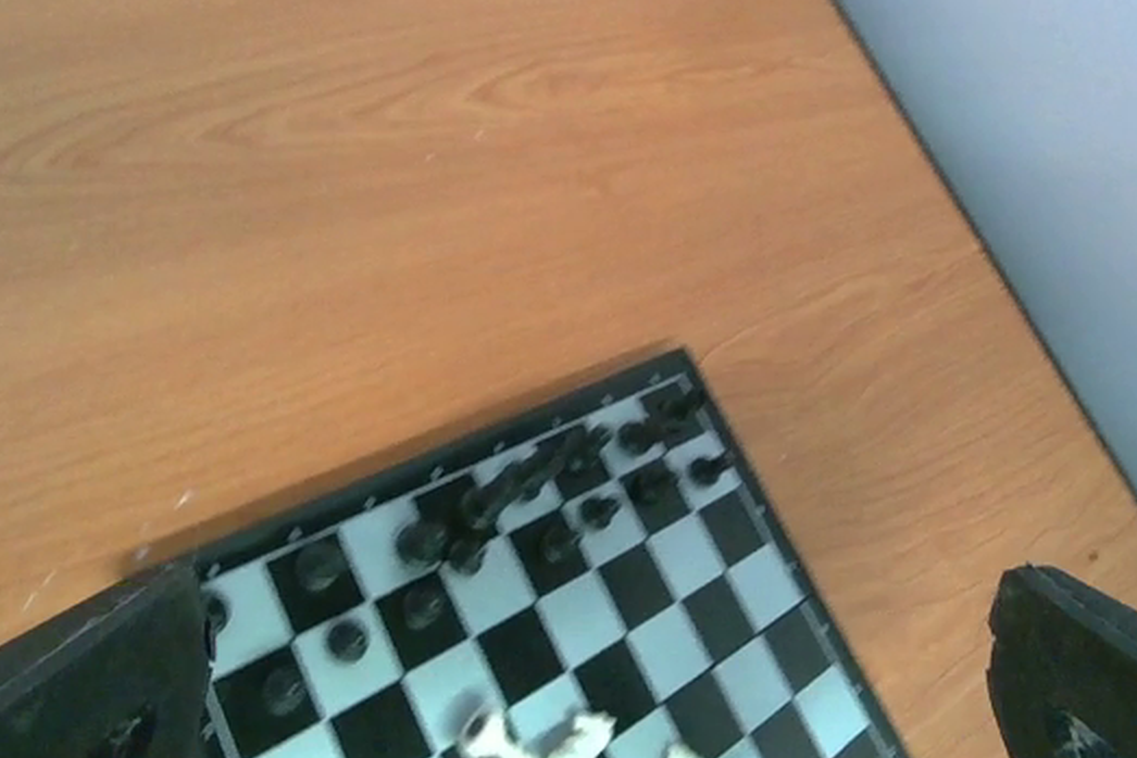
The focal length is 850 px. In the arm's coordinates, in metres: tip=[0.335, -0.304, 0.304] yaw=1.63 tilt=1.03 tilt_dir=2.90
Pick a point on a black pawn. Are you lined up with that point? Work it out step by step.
Black pawn: at (346, 639)
Spot straight below the gripper: (268, 742)
Offset right in the image ≈ 0.021 m
Offset up in the image ≈ 0.037 m
Image right, in the arm's axes = (cos(yaw), sin(yaw)) = (cos(1.63), sin(1.63)) = (-0.059, 0.998)
Image up, in the arm's axes = (-sin(yaw), cos(yaw)) = (-0.998, -0.059)
Move = offset right × image right + offset up × image up = 0.021 × (-0.059, 0.998) + 0.037 × (-0.998, -0.059) = (-0.038, 0.019) m
Target = tip + move = (0.335, -0.304) + (-0.038, 0.019) = (0.297, -0.285) m
Length of the move = √((-0.038)² + 0.019²) = 0.042 m
Lined up (within 0.02 m)? 0.042 ≥ 0.02, so no
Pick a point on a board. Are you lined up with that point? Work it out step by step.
Board: at (683, 624)
Spot straight below the gripper: (268, 742)
Offset right in the image ≈ 0.173 m
Offset up in the image ≈ 0.055 m
Image right, in the arm's axes = (cos(yaw), sin(yaw)) = (cos(1.63), sin(1.63)) = (-0.059, 0.998)
Image up, in the arm's axes = (-sin(yaw), cos(yaw)) = (-0.998, -0.059)
Move = offset right × image right + offset up × image up = 0.173 × (-0.059, 0.998) + 0.055 × (-0.998, -0.059) = (-0.065, 0.169) m
Target = tip + move = (0.335, -0.304) + (-0.065, 0.169) = (0.270, -0.135) m
Length of the move = √((-0.065)² + 0.169²) = 0.181 m
Lined up (within 0.02 m)? 0.181 ≥ 0.02, so no
